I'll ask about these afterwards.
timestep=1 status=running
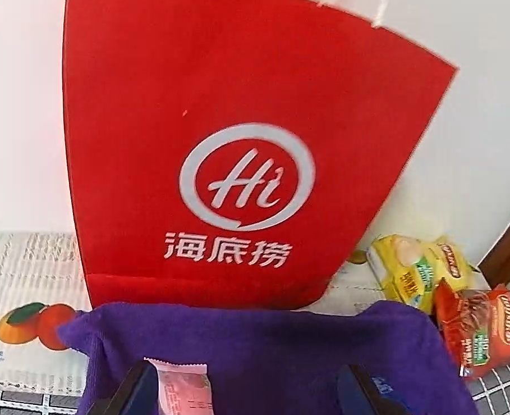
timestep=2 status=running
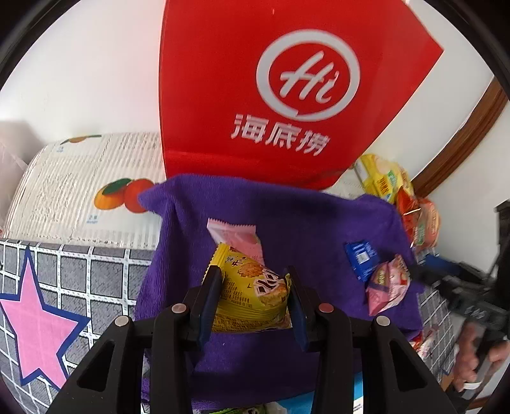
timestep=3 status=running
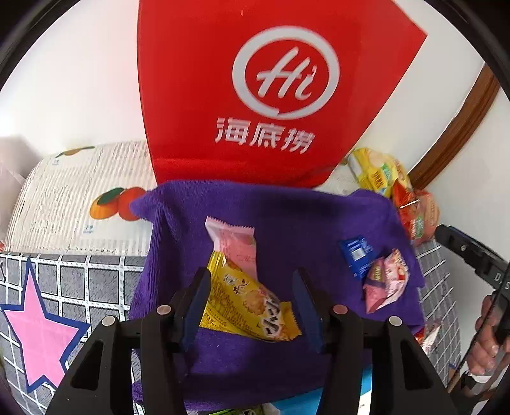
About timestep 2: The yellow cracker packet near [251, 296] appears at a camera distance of 9.7 cm.
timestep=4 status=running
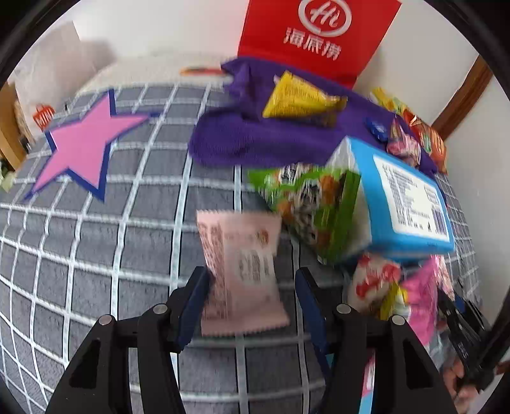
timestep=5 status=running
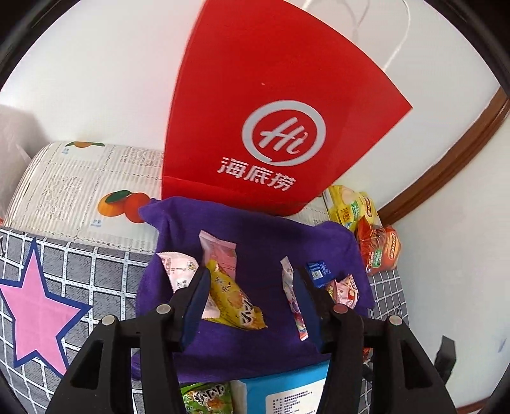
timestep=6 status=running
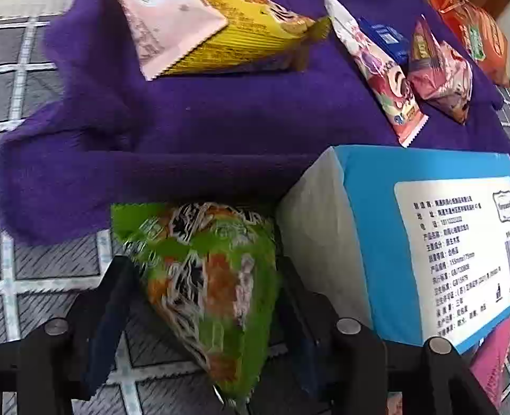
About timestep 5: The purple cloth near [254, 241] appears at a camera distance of 27.9 cm.
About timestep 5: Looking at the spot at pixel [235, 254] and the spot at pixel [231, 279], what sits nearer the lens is the spot at pixel [231, 279].
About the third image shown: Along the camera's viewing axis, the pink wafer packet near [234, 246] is 18.1 cm out.
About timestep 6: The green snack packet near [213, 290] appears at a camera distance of 9.2 cm.
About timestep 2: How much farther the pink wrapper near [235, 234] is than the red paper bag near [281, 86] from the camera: 6.9 cm.
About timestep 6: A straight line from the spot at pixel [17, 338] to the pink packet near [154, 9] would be 15.8 cm long.
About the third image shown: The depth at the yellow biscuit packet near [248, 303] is 13.1 cm.
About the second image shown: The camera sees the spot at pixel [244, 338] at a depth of 15.6 cm.
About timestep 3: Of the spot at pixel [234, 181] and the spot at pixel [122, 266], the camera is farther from the spot at pixel [234, 181].
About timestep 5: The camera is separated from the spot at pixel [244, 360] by 19.3 cm.
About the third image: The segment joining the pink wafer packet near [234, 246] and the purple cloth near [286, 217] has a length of 7.8 cm.
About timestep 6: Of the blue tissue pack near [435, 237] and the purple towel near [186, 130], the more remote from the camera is the purple towel.
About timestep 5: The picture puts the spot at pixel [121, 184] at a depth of 24.1 cm.
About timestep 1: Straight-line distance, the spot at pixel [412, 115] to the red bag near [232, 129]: 11.6 cm.
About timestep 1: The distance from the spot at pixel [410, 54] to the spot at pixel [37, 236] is 38.0 cm.
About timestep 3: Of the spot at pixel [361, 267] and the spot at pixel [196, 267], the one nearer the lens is the spot at pixel [196, 267].
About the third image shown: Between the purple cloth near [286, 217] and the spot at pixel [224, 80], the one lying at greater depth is the purple cloth near [286, 217].
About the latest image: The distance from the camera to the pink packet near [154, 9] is 12.8 cm.
